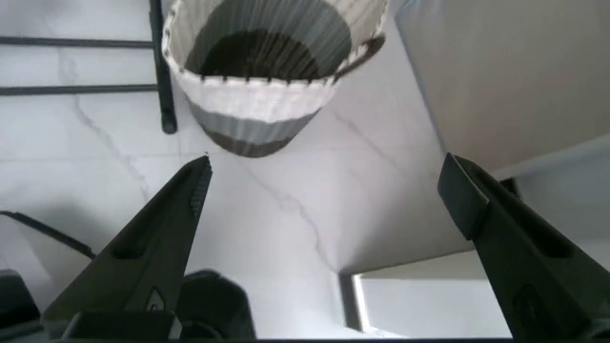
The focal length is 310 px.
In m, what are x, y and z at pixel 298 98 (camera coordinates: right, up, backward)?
(-0.005, 0.126, -0.545)

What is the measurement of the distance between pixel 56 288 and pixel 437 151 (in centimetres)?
125.1

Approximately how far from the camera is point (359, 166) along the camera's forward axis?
3.476 feet

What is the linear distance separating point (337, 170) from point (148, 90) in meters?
0.619

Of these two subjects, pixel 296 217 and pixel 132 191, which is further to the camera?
pixel 296 217

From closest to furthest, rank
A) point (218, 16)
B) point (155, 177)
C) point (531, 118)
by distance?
1. point (218, 16)
2. point (155, 177)
3. point (531, 118)

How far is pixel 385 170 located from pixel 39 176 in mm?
992

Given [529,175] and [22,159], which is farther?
[529,175]

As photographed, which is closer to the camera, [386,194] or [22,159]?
[22,159]

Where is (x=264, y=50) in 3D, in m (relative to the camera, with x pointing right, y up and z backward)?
(-0.112, 0.361, -0.927)

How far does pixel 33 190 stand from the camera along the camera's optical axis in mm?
714

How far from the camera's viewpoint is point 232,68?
0.913 meters

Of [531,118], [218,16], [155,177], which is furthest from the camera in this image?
[531,118]

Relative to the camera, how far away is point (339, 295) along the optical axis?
90.0 centimetres

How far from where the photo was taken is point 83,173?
0.760 m

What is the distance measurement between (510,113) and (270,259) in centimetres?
90.3

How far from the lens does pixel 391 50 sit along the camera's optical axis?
4.248 feet

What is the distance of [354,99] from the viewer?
44.82 inches

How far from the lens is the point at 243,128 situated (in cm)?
67.5

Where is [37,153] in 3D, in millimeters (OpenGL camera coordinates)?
(-639, 38, -737)

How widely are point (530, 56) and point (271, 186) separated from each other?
2.967 feet

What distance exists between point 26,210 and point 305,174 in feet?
2.315

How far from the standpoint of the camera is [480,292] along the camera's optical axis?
49.4cm
